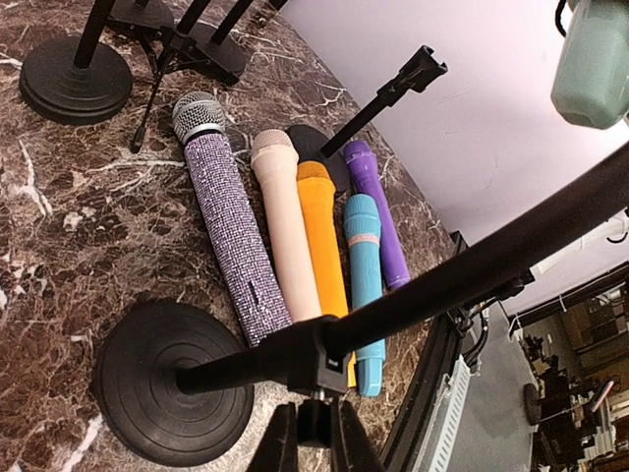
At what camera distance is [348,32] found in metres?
0.684

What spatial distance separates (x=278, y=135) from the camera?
1.094 ft

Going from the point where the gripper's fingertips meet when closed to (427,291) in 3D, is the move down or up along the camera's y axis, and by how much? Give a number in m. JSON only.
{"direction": "up", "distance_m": 0.040}

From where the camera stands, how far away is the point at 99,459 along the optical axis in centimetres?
14.3

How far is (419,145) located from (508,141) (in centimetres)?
20.6

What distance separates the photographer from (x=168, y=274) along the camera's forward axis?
23.5 cm

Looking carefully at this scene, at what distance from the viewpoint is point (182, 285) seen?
0.239 m

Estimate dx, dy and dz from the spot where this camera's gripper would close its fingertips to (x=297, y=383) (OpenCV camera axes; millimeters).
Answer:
(-5, -7, 10)

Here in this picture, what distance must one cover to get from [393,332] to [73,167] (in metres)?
0.250

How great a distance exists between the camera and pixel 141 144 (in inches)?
10.14

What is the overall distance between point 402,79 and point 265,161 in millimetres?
174

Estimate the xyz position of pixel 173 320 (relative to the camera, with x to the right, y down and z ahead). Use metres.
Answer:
(-0.089, 0.055, 0.209)

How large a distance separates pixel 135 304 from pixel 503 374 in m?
0.697

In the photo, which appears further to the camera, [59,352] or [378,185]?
[378,185]

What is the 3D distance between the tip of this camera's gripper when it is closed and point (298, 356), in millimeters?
22

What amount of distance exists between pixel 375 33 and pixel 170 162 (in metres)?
0.610

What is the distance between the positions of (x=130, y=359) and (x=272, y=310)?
10.8 centimetres

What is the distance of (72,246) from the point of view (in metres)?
0.191

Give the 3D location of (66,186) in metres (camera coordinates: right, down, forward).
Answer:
(-0.177, -0.038, 0.203)

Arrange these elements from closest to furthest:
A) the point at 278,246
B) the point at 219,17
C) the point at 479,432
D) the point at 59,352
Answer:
1. the point at 59,352
2. the point at 278,246
3. the point at 479,432
4. the point at 219,17

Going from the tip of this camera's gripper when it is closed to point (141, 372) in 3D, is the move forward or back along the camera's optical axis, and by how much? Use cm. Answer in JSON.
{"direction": "forward", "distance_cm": 8.4}

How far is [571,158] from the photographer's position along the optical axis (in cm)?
55.1

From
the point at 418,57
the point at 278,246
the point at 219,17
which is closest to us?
the point at 278,246

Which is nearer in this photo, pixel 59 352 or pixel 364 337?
pixel 364 337

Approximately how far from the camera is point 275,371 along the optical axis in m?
0.118

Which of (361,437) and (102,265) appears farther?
(102,265)

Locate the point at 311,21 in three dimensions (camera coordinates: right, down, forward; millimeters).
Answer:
(12, -529, 711)
